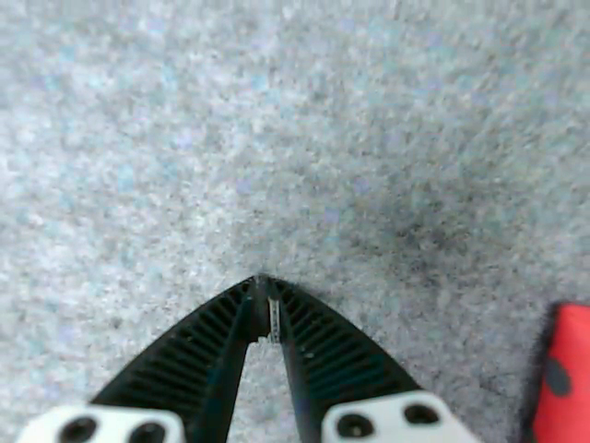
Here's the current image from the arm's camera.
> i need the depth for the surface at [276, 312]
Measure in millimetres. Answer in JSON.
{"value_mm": 114}
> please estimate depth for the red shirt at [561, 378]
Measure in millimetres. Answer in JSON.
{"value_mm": 121}
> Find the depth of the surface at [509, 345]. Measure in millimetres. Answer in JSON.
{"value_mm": 129}
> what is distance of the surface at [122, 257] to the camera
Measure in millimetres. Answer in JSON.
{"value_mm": 113}
